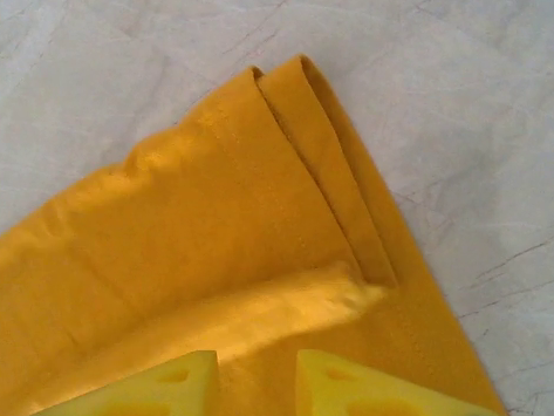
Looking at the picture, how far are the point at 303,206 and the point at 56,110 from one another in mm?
124

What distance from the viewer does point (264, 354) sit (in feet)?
0.580

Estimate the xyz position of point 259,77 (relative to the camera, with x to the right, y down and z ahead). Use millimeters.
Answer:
(-7, -48, 169)

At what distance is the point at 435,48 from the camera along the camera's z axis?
0.152 metres

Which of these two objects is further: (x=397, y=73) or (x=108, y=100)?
(x=108, y=100)

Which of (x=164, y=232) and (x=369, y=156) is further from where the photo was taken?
(x=164, y=232)

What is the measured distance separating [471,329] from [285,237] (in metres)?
0.070

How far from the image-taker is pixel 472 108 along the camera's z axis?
0.491 feet

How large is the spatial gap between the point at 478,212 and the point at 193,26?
0.125 meters

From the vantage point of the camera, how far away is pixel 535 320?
0.149 m

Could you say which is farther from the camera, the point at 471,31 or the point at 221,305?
the point at 221,305

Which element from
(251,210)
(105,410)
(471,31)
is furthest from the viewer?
(251,210)

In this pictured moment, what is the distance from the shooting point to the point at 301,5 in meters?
0.164

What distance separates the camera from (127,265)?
195mm

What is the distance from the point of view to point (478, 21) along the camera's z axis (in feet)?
0.482

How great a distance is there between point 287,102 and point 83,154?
0.321 ft

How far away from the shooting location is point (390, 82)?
157mm

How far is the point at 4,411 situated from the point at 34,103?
156mm

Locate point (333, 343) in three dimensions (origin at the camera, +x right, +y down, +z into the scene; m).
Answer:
(0.020, 0.049, 0.168)

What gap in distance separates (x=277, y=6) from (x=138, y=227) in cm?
10.4

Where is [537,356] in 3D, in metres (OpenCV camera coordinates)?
(0.082, 0.047, 0.150)

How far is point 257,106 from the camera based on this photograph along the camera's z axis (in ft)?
0.547

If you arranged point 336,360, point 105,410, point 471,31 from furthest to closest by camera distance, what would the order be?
point 471,31 → point 336,360 → point 105,410
